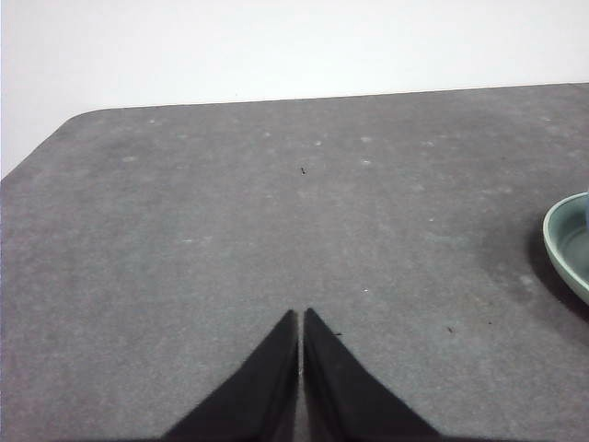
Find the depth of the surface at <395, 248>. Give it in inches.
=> 13.8 in
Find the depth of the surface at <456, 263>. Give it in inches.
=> 13.1 in
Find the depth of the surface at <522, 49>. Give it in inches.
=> 27.6 in
